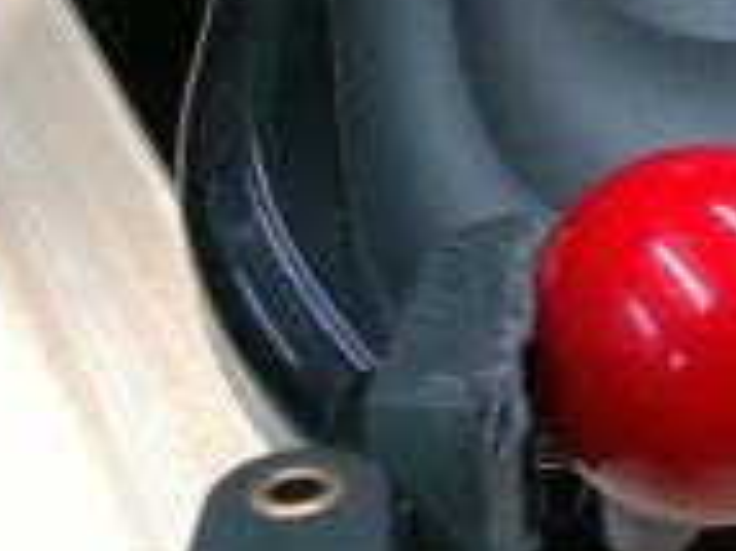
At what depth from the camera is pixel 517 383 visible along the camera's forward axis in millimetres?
82

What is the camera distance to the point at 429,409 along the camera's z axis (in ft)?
0.24

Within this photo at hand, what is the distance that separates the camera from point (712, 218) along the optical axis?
3.40 inches

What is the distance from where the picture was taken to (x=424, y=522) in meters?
0.08

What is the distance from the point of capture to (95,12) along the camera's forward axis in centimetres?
31.9

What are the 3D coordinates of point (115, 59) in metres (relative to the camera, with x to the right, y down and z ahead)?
(-0.063, -0.056, 0.308)

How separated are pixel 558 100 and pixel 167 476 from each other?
0.13 metres

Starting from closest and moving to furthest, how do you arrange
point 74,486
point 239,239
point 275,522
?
point 275,522 < point 239,239 < point 74,486

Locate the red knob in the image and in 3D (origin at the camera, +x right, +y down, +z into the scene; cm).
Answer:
(712, 332), at (2.6, 0.4, 8.3)

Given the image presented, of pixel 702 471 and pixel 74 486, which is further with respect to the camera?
pixel 74 486

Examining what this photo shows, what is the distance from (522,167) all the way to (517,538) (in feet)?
0.26

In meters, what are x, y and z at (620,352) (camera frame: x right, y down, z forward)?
(0.020, 0.006, 0.085)

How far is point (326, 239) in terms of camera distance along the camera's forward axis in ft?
0.46

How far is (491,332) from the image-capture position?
8.3cm

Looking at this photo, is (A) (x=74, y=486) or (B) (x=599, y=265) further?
(A) (x=74, y=486)

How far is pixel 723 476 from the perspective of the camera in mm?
84
